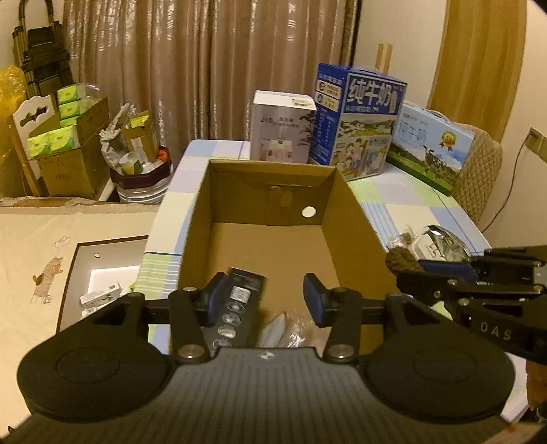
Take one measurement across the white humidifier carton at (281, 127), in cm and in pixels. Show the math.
Physical span: about 13.6 cm
Edges: (249, 124), (313, 130)
Apparent span = sqrt((313 - 249)^2 + (130 - 124)^2) = 64 px
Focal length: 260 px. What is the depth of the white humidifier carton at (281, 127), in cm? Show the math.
Depth = focal length * physical span / apparent span = 260 * 13.6 / 64 = 55.2 cm
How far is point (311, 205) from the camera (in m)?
0.45
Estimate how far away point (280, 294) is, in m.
0.36
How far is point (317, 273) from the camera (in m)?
0.39
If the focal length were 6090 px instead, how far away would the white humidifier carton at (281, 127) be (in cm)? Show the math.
Depth = focal length * physical span / apparent span = 6090 * 13.6 / 64 = 1294.1 cm
